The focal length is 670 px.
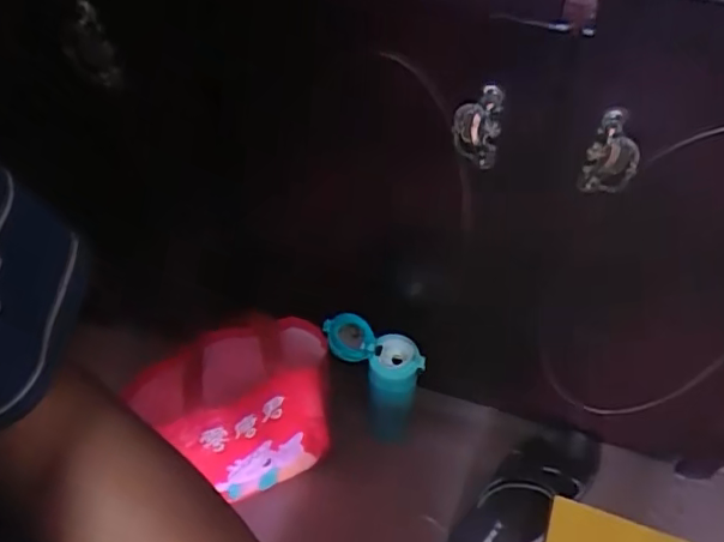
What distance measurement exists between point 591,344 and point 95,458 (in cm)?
58.5

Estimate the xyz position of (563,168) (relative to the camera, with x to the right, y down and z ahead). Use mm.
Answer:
(186, -94, 618)

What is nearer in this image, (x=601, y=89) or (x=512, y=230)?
(x=601, y=89)

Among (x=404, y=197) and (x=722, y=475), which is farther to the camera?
(x=722, y=475)

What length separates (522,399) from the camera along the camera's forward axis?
90.7 centimetres

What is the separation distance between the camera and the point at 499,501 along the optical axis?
86.0 cm

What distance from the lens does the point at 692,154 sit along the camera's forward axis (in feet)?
1.758

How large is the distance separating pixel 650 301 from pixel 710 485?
373 millimetres

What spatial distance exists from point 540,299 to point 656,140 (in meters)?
0.221

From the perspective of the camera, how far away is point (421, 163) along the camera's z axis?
0.678 m

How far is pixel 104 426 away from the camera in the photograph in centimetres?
34.3

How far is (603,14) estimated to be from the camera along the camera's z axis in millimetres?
477

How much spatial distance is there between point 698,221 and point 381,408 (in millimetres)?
539

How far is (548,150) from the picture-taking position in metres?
0.602

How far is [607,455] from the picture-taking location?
951 mm

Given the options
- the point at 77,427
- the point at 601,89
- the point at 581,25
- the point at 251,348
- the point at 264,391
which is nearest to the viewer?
the point at 77,427

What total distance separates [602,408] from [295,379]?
394 mm

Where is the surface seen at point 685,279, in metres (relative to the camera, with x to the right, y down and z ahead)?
(0.312, 0.009, 0.648)

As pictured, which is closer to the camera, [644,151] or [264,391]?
[644,151]

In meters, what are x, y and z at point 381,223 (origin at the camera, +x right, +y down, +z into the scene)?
(0.020, -0.047, 0.662)

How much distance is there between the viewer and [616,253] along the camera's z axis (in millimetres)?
624

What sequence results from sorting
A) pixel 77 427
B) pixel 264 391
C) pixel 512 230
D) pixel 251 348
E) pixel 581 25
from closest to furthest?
pixel 77 427 < pixel 581 25 < pixel 512 230 < pixel 264 391 < pixel 251 348

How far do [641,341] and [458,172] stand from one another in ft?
0.974
